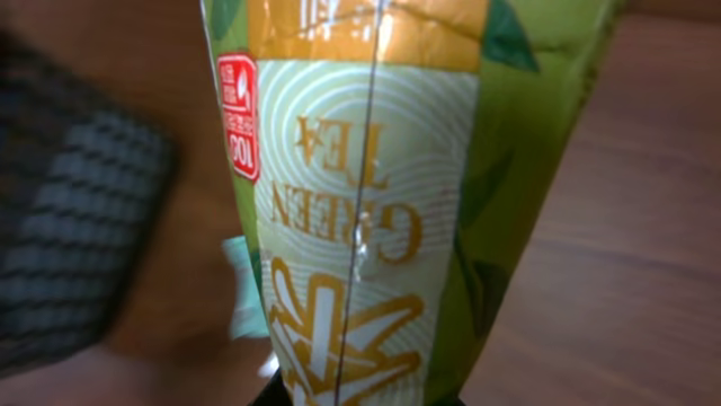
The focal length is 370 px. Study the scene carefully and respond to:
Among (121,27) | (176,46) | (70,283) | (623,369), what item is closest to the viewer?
(623,369)

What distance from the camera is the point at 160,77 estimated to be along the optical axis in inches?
25.41

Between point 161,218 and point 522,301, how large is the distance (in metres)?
0.513

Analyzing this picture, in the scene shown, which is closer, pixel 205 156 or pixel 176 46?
pixel 205 156

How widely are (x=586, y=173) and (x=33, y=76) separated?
0.570m

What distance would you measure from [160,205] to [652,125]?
2.110ft

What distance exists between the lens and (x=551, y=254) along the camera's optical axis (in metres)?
0.373

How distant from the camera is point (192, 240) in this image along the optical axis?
1.740ft

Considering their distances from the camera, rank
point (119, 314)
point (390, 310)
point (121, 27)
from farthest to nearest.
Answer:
point (121, 27)
point (119, 314)
point (390, 310)

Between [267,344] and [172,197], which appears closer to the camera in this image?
[267,344]

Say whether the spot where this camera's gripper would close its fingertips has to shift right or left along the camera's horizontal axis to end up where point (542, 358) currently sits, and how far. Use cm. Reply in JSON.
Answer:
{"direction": "right", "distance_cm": 18.1}

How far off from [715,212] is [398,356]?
1.396 ft

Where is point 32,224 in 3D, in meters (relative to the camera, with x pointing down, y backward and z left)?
(0.025, -0.389, 0.350)

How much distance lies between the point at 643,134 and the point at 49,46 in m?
1.096

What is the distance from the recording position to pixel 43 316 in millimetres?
430

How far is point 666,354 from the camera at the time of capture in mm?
323

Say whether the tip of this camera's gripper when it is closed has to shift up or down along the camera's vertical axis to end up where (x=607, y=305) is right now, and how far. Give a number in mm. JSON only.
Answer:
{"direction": "down", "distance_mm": 64}

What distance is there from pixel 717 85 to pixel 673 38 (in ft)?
0.215

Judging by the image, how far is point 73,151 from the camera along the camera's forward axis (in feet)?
1.337

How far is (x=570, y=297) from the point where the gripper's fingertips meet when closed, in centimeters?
34.3

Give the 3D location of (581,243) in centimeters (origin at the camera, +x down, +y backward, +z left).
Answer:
(4.2, -36.6, -22.7)

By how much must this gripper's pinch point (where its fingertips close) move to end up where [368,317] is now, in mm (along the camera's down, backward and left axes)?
(-15, 33, -2)

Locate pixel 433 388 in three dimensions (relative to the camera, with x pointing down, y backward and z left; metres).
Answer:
(0.033, -0.064, -0.013)

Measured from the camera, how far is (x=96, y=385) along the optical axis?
52.4 centimetres

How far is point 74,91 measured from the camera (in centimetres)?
39.8

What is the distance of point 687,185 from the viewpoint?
0.349 m

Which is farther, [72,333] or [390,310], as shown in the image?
[72,333]
